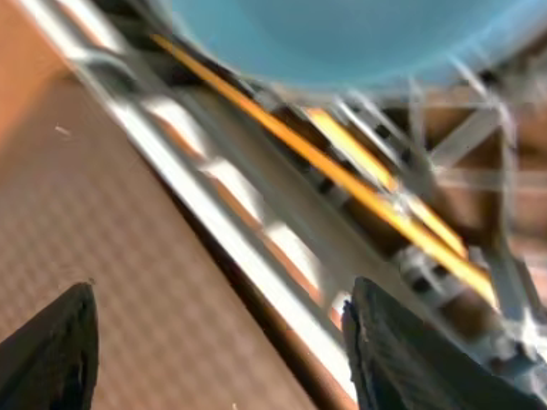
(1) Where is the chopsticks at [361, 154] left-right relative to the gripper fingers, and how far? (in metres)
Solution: right 0.073
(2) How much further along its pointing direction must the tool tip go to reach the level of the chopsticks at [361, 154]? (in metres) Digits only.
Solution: 0.138
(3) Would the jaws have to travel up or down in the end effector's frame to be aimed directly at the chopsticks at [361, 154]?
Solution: down
